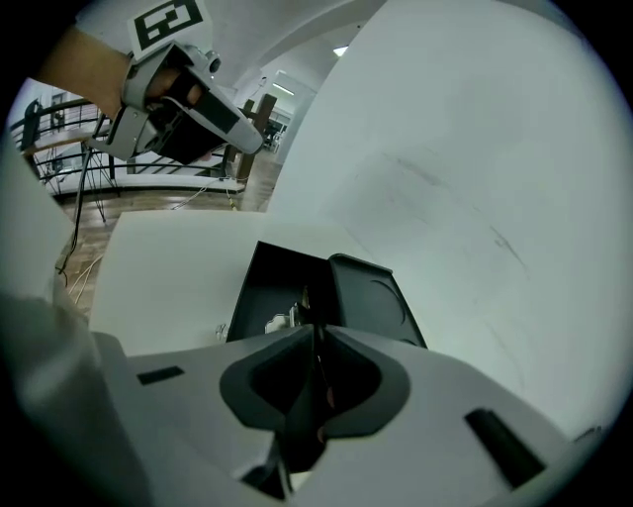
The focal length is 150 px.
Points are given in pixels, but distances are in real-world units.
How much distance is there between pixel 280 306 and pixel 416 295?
370 mm

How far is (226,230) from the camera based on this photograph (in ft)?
0.873

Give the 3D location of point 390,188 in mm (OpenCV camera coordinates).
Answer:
(216, -197, 405)

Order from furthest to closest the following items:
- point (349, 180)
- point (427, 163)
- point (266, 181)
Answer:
point (266, 181) > point (349, 180) > point (427, 163)

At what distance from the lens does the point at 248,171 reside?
172.3 centimetres

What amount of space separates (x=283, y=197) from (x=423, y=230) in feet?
2.443

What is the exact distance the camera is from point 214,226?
10.07 inches

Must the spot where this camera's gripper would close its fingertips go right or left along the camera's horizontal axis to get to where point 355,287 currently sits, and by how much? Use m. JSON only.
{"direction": "right", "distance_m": 0.061}

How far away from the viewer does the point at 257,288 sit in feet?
0.695

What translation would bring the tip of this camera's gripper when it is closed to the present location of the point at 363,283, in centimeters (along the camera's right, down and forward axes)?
(7.7, -0.7, 11.8)

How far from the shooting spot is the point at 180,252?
18.5 centimetres

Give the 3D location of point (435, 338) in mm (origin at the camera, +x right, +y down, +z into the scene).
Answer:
(328, 235, 322)

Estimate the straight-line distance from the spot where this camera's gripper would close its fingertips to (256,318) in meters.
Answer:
0.110

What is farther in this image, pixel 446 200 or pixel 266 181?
pixel 266 181

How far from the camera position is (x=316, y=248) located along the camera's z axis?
36.4 cm

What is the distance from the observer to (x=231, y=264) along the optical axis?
220 mm

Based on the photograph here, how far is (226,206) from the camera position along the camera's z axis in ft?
4.310

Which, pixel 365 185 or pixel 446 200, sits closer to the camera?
pixel 446 200

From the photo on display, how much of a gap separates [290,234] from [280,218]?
0.066 metres

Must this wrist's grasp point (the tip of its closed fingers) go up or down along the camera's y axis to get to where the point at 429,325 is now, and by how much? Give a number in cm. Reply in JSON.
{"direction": "down", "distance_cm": 14.6}

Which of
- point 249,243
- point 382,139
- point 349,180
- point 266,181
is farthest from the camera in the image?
point 266,181

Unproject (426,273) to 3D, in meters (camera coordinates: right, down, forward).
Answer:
(0.290, 0.053, 0.348)

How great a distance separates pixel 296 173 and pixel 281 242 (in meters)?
0.586

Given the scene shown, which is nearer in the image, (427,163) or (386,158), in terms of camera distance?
(427,163)

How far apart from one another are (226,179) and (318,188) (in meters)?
1.499

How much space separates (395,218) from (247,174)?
200.7cm

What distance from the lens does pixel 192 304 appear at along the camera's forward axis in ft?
0.489
